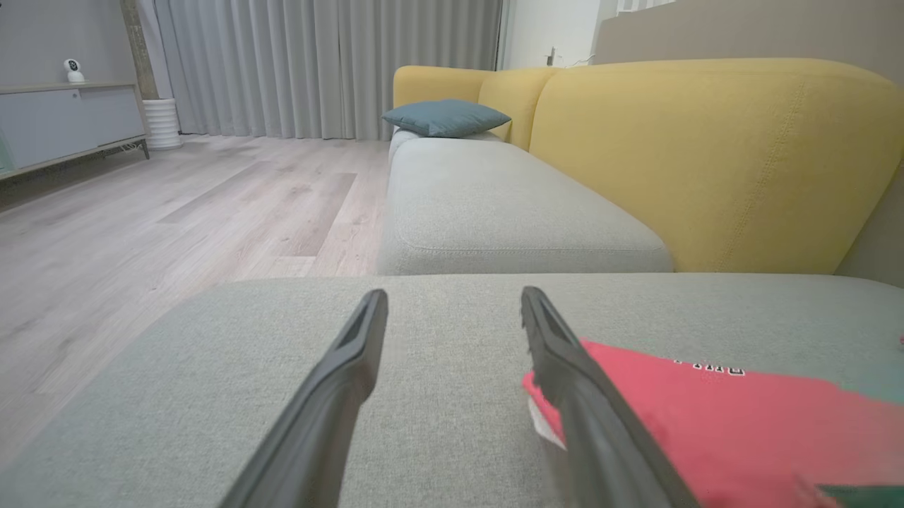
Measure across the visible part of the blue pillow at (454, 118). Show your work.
Actual size ≈ 64.2 cm
Edge pixels: (383, 118), (510, 118)
Size in the image = 510 − 383 = 127 px
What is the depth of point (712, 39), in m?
0.962
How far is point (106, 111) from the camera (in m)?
1.945
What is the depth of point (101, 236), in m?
1.272
